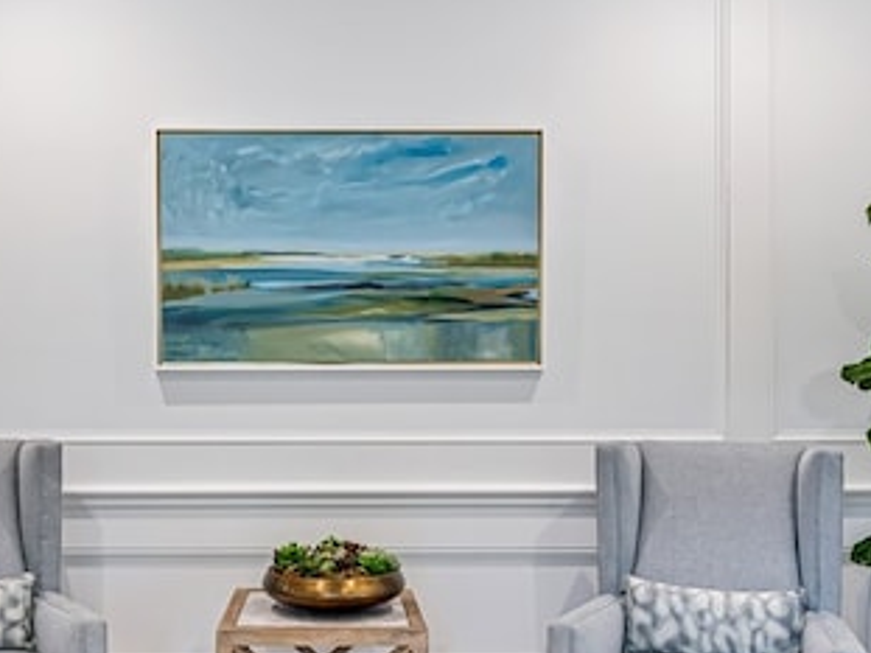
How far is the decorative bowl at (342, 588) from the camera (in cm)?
267.8
